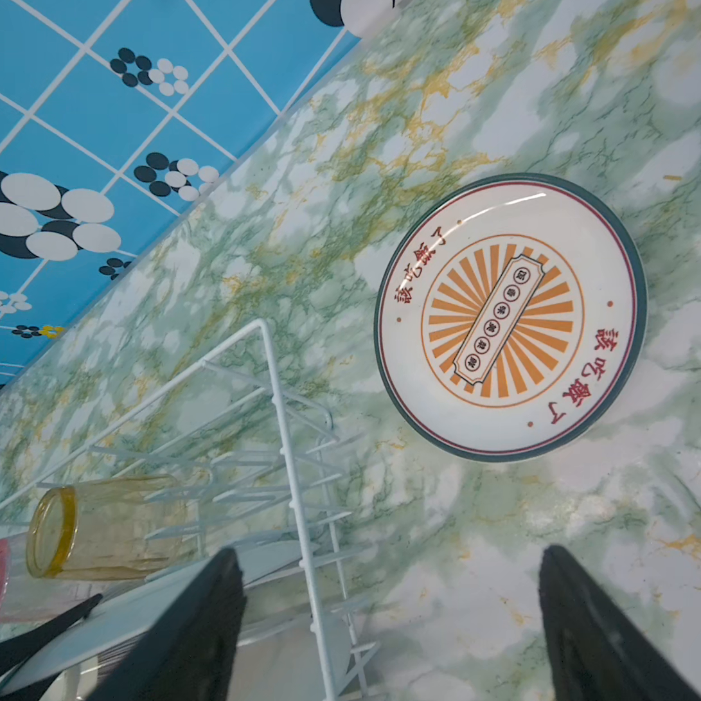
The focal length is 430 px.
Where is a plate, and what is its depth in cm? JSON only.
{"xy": [510, 311], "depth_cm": 28.4}
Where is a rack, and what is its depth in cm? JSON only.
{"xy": [248, 461], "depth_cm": 38.5}
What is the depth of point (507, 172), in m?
0.32
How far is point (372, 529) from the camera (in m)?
0.31
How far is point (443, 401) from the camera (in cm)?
29.5
